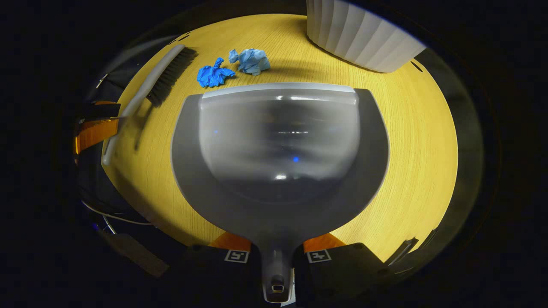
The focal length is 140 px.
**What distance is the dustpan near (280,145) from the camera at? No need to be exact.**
16 cm

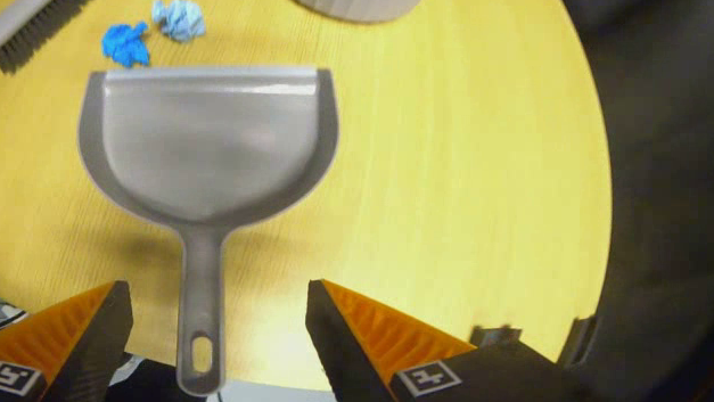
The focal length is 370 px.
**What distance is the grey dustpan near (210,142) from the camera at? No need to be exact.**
28 cm

